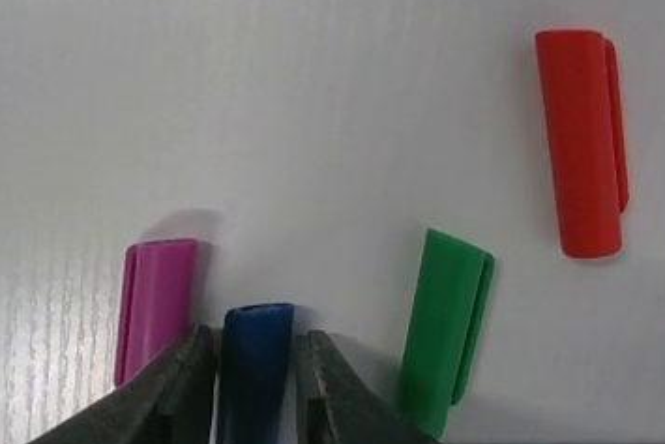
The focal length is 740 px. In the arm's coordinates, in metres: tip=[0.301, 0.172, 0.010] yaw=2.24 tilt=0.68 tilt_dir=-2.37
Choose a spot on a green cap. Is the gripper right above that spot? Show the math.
Green cap: at (458, 270)
Where the gripper would land: (266, 338)
Gap right in the picture ≈ 0.037 m
Gap up in the picture ≈ 0.016 m
Picture right, in the arm's axes = (cos(yaw), sin(yaw)) = (cos(2.24), sin(2.24)) = (-0.620, 0.784)
Picture up, in the arm's axes = (-sin(yaw), cos(yaw)) = (-0.784, -0.620)
Move = gap right × picture right + gap up × picture up = 0.037 × (-0.620, 0.784) + 0.016 × (-0.784, -0.620) = (-0.035, 0.019) m
New position = tip + move = (0.301, 0.172) + (-0.035, 0.019) = (0.266, 0.191) m
Distance to move = √((-0.035)² + 0.019²) = 0.040 m
Lined up (within 0.02 m)? 0.040 ≥ 0.02, so no
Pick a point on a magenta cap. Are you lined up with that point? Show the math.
Magenta cap: at (158, 274)
Where the gripper would land: (266, 338)
Gap right in the picture ≈ -0.019 m
Gap up in the picture ≈ 0.014 m
Picture right, in the arm's axes = (cos(yaw), sin(yaw)) = (cos(2.24), sin(2.24)) = (-0.620, 0.784)
Picture up, in the arm's axes = (-sin(yaw), cos(yaw)) = (-0.784, -0.620)
Move = gap right × picture right + gap up × picture up = -0.019 × (-0.620, 0.784) + 0.014 × (-0.784, -0.620) = (0.001, -0.024) m
New position = tip + move = (0.301, 0.172) + (0.001, -0.024) = (0.302, 0.148) m
Distance to move = √(0.001² + (-0.024)²) = 0.024 m
Lined up (within 0.02 m)? 0.024 ≥ 0.02, so no
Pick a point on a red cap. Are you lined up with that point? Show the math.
Red cap: at (577, 59)
Where the gripper would land: (266, 338)
Gap right in the picture ≈ 0.056 m
Gap up in the picture ≈ 0.054 m
Picture right, in the arm's axes = (cos(yaw), sin(yaw)) = (cos(2.24), sin(2.24)) = (-0.620, 0.784)
Picture up, in the arm's axes = (-sin(yaw), cos(yaw)) = (-0.784, -0.620)
Move = gap right × picture right + gap up × picture up = 0.056 × (-0.620, 0.784) + 0.054 × (-0.784, -0.620) = (-0.077, 0.010) m
New position = tip + move = (0.301, 0.172) + (-0.077, 0.010) = (0.224, 0.182) m
Distance to move = √((-0.077)² + 0.010²) = 0.078 m
Lined up (within 0.02 m)? 0.078 ≥ 0.02, so no
